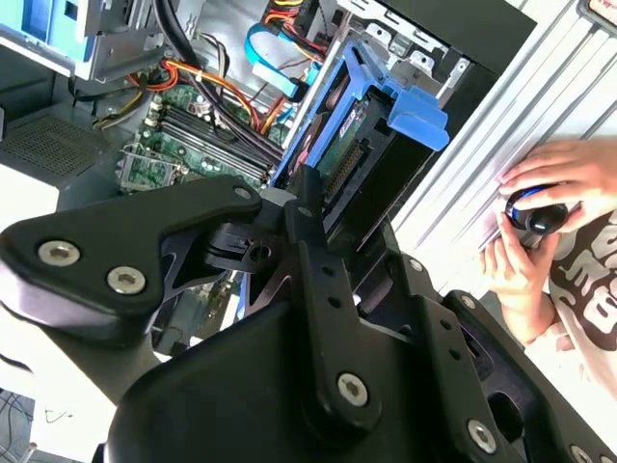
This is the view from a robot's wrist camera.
Check whether the distance from the camera to the spot at pixel [289, 48] exceeds 20 centimetres. (Y/N) -> Y
Say which is nearer to the lens: the spot at pixel [351, 31] or the spot at pixel [87, 301]. -> The nearer one is the spot at pixel [87, 301].
Estimate the camera's range to the spot at pixel [67, 41]. -> Maybe 25.3 centimetres.
